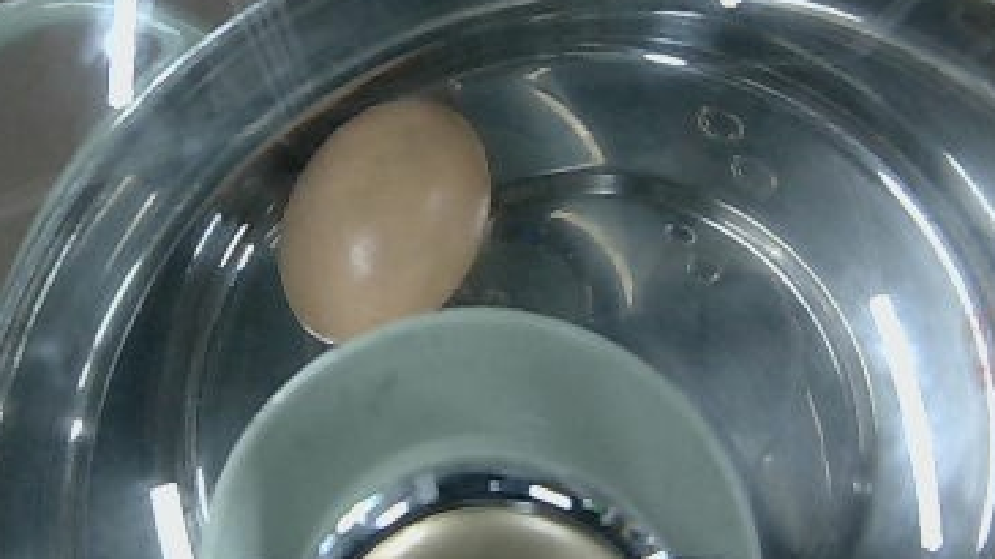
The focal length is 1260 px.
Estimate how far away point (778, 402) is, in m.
0.282
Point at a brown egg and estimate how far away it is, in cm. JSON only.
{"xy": [391, 203], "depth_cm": 26.8}
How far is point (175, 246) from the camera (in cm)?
25.3
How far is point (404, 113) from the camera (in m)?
0.262
